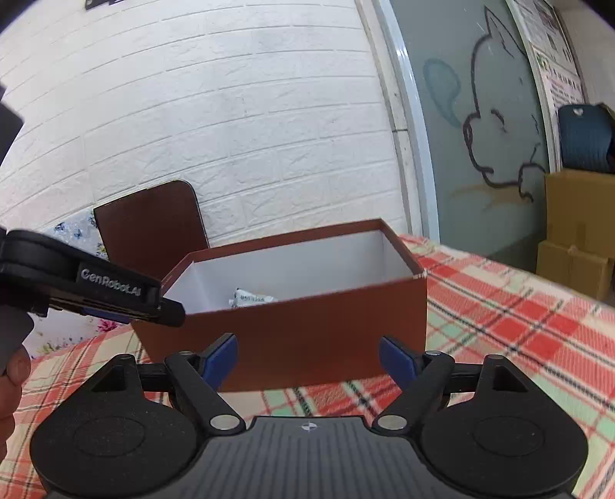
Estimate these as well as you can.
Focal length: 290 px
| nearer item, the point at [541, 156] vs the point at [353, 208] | The point at [353, 208] |
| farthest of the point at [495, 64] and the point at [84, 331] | The point at [495, 64] |
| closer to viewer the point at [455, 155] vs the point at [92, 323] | The point at [92, 323] |
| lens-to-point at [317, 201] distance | 60.3 cm |
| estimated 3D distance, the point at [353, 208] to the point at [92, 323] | 63.3 cm |
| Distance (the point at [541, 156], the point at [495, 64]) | 45.7 cm |
